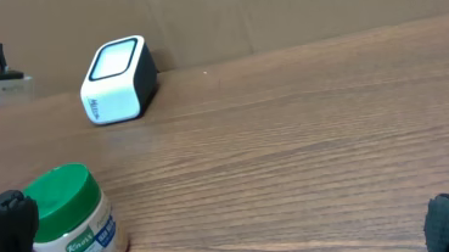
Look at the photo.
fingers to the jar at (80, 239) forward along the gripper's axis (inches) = 5.9
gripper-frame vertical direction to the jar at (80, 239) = down
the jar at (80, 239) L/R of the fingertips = left
